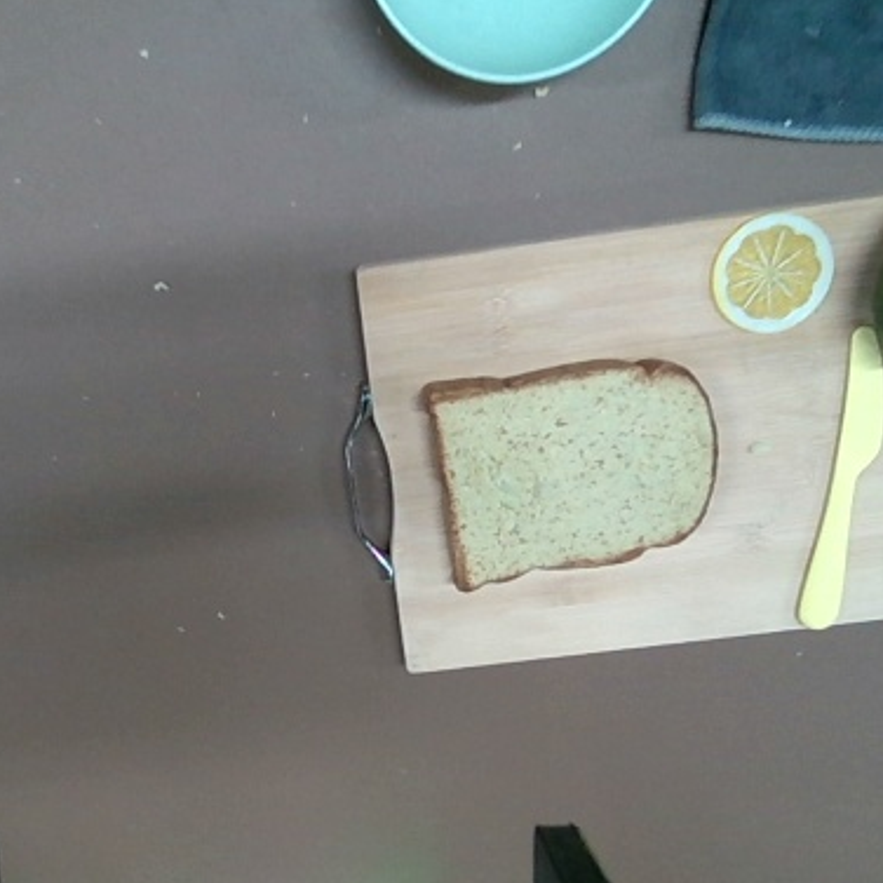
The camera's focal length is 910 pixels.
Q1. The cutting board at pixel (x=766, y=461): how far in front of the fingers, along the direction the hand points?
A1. Roughly 33.3cm ahead of the tips.

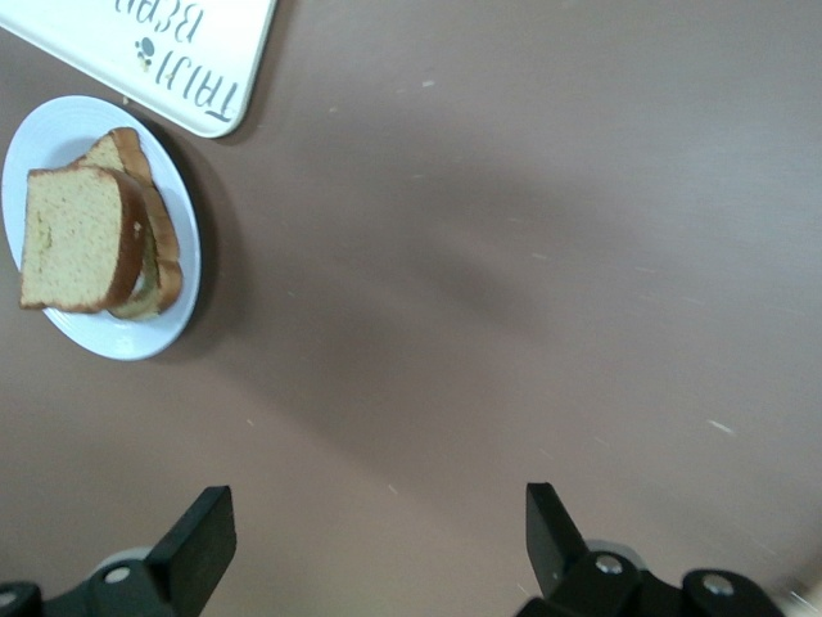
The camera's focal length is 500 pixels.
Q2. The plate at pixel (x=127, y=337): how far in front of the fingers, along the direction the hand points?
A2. Roughly 27.5cm ahead of the tips.

